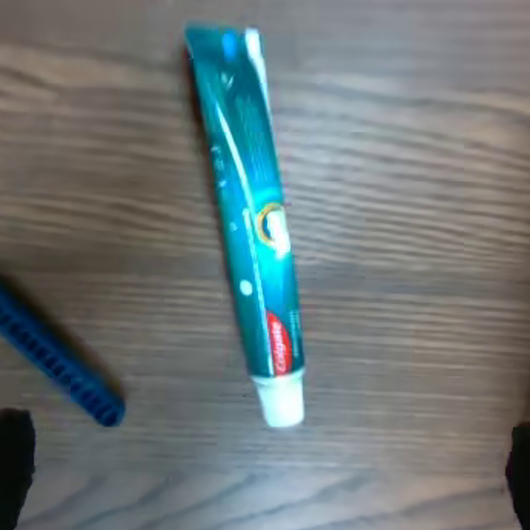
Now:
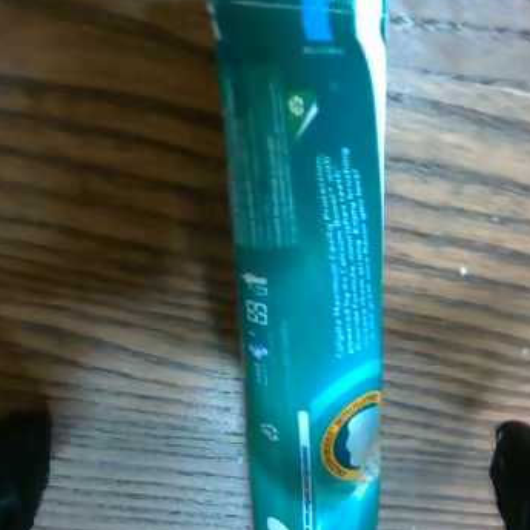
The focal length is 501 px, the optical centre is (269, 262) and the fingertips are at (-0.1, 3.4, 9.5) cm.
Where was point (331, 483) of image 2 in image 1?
[263, 245]
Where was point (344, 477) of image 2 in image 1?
[269, 243]
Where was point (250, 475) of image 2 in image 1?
[229, 262]
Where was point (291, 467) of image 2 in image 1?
[244, 244]
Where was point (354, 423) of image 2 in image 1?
[269, 216]
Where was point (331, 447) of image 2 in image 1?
[260, 227]
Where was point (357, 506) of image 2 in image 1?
[280, 263]
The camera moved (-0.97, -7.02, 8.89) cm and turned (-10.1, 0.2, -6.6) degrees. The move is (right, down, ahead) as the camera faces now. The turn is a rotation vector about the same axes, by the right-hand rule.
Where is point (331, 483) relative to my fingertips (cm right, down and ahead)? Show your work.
Same point in image 1: (263, 245)
Lens distortion: small
With the camera's turn undone = (263, 245) rotated by (10.1, -0.2, 6.6) degrees = (268, 155)
Shift in y = 155 - 483 = -328 px
Pixels from centre = 155 - 262 = -107 px
Depth = (focal length × move down - pixels from centre × move ahead) / shift = (501 × (-7.02) - (-107) × 8.89) / (-328) = (-3517.02 - (-951.23)) / (-328) = -2565.79 / (-328) = 7.8 cm
Right of the camera = (x - centre x) × depth / focal length = (331 - 269) × 7.8 / 501 = 1.0 cm
Down from the camera = (y - centre y) × depth / focal length = (483 - 262) × 7.8 / 501 = 3.4 cm
Offset = (right, down, depth) - fingertips = (1.0, 3.4, 7.8) - (-0.1, 3.4, 9.5) = (1.1, 0.0, -1.7) cm
Between the fingers? yes
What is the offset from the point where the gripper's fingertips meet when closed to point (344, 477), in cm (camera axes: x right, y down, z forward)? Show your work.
Same point in image 1: (269, 243)
Lens distortion: small
With the camera's turn undone = (269, 243) rotated by (10.1, -0.2, 6.6) degrees = (275, 153)
Shift in y = 153 - 477 = -324 px
Pixels from centre = 153 - 262 = -109 px
Depth = (focal length × move down - pixels from centre × move ahead) / shift = (501 × (-7.02) - (-109) × 8.89) / (-324) = (-3517.02 - (-969.01)) / (-324) = -2548.01 / (-324) = 7.9 cm
Right of the camera = (x - centre x) × depth / focal length = (344 - 269) × 7.9 / 501 = 1.2 cm
Down from the camera = (y - centre y) × depth / focal length = (477 - 262) × 7.9 / 501 = 3.4 cm
Offset = (right, down, depth) - fingertips = (1.2, 3.4, 7.9) - (-0.1, 3.4, 9.5) = (1.3, 0.0, -1.6) cm
Between the fingers? yes
